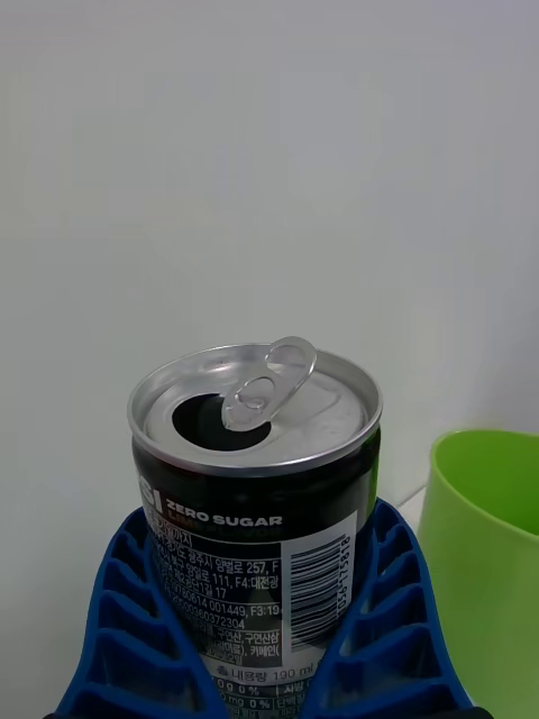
The spot at pixel (450,203) sits 482mm from the camera.
How much farther the spot at pixel (428,260) is than the spot at pixel (226,329) from the camera: 160mm.
The range from the camera to the spot at pixel (391,265) is 441mm.
In the real scene, the spot at pixel (258,249) and the spot at pixel (450,203) are separated by 277mm, point to point.
The picture puts the spot at pixel (307,170) at a depth of 331mm.
The spot at pixel (154,279) has a depth from the camera of 275mm.
The spot at pixel (226,329) lies at a distance from the spot at pixel (428,260) of about 277mm.
